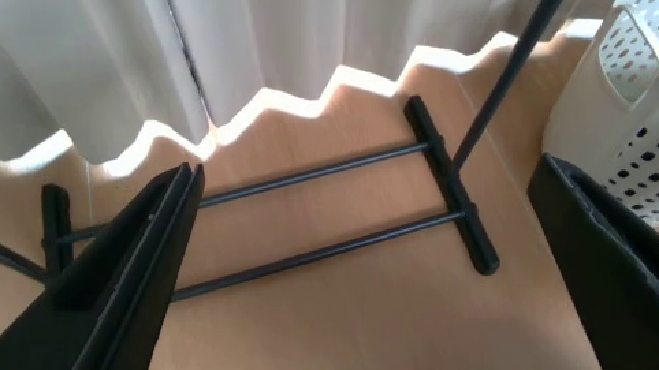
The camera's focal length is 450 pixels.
Estimate the camera's range to the surface at (227, 251). Use m. Digits only. 0.836
How long would a straight line from the surface at (227, 251) to the surface at (298, 156) be, in m? Digits only. 0.245
What is the true 3D distance from the surface at (26, 201) to the surface at (420, 89), in m? Digits only. 0.850
How far are the surface at (207, 268) and the surface at (201, 44) from each other, in m? Digits only. 0.392
Looking at this photo, is the surface at (420, 89) or the surface at (26, 201) farther from where the picture was taken? surface at (420, 89)
What depth would a depth sensor at the camera report for the surface at (201, 44), in m? Digits only. 0.731
What's the camera's distance to the surface at (347, 306), in m? Digits only. 0.794
What depth does the camera see the surface at (298, 156) at, in m? Digits only. 0.938
